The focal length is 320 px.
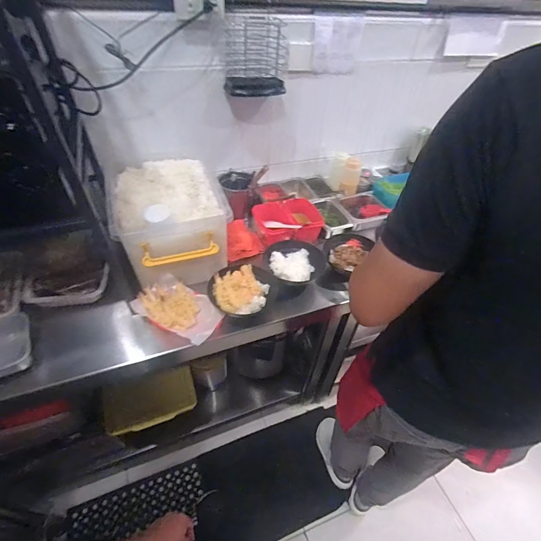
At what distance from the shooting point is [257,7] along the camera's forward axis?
942 millimetres

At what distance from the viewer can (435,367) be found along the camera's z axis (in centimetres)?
58.5

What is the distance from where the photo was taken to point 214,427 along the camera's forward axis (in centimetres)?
130.2

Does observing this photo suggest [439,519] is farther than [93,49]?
Yes

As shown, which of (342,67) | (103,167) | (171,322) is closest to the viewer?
(171,322)

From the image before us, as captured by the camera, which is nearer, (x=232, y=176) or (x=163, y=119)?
(x=163, y=119)

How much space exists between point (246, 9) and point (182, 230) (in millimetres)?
627

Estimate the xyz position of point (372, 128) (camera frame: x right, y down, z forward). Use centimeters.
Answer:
(38.2, -51.5, 123.9)

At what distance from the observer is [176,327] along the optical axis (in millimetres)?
809

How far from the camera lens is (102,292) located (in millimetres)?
877

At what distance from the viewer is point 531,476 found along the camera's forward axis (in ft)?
3.892

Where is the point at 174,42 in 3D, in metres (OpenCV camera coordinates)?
(-0.244, -0.573, 0.886)

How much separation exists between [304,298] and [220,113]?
646 mm

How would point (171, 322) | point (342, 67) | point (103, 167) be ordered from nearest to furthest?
point (171, 322) → point (103, 167) → point (342, 67)

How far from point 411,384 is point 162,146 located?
0.992m

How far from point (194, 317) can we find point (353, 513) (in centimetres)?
103.0

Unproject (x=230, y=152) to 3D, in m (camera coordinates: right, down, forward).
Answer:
(-0.139, -0.403, 1.172)

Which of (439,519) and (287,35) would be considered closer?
(287,35)

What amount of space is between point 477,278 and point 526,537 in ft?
4.381

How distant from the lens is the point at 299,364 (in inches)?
53.30

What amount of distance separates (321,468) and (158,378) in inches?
33.33

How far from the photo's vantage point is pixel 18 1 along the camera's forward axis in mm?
689

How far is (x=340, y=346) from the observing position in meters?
1.121
